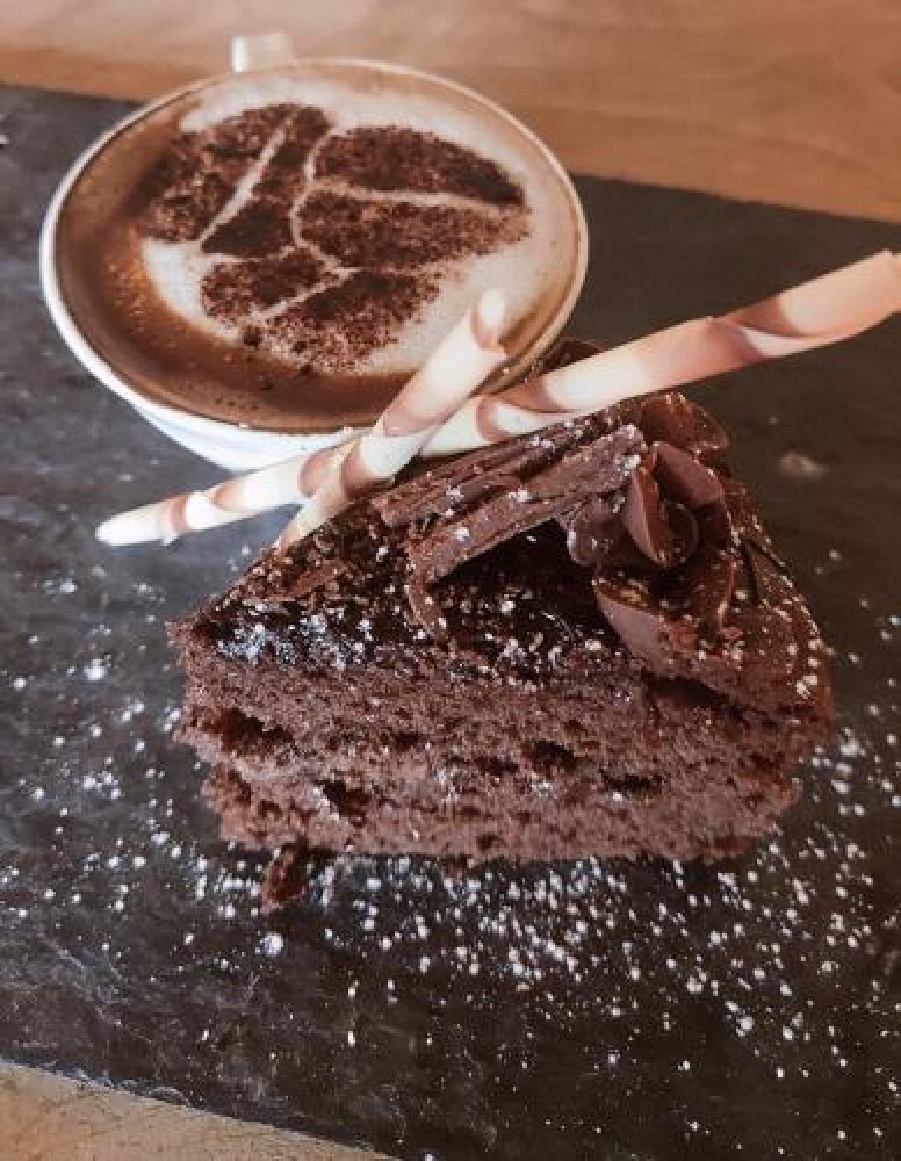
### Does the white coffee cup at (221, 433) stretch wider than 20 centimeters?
No.

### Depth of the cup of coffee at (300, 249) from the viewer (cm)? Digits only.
39.0

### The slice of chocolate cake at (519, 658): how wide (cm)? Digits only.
7.0

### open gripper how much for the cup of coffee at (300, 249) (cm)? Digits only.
10.7

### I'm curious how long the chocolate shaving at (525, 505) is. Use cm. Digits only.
4.3

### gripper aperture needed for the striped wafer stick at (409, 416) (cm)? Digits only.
0.8

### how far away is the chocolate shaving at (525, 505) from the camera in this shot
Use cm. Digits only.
32.4

